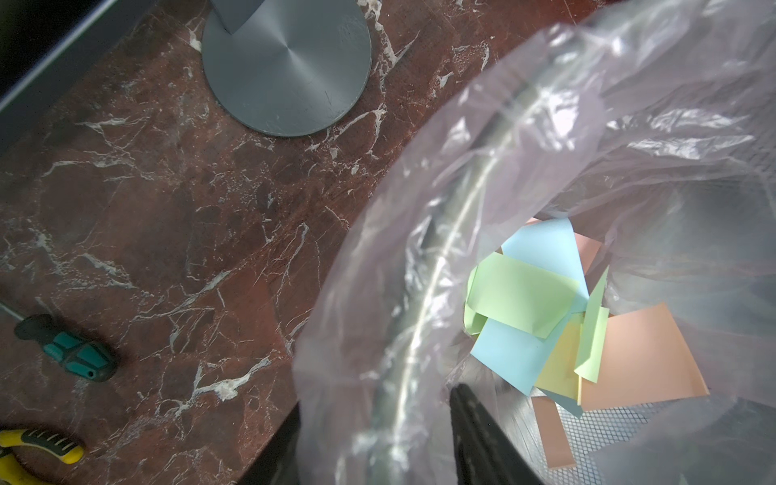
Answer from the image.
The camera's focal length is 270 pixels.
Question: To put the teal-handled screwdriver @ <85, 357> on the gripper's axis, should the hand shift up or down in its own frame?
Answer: down

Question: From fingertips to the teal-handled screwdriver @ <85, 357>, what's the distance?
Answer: about 36.0 centimeters

